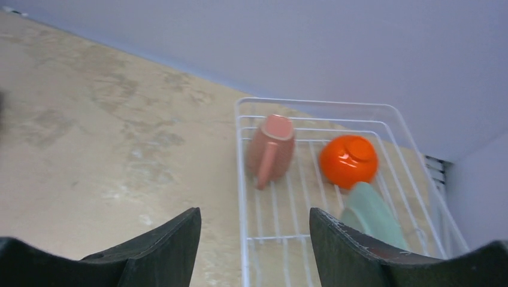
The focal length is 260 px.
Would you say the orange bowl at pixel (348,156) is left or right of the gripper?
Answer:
Right
